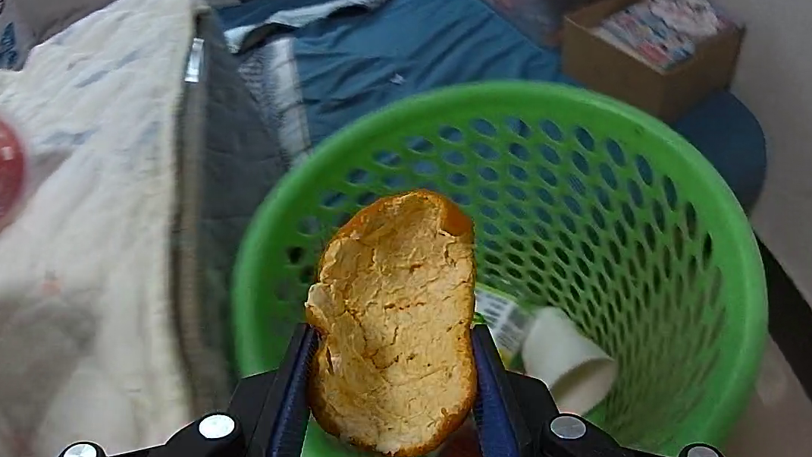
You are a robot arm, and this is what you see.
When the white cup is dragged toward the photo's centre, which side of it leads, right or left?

left

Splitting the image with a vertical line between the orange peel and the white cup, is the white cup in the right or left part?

right

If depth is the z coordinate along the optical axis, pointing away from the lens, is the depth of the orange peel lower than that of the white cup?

yes

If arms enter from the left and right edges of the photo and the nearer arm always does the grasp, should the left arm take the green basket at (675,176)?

no

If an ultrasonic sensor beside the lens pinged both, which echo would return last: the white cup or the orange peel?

the white cup

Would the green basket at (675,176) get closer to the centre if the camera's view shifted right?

yes

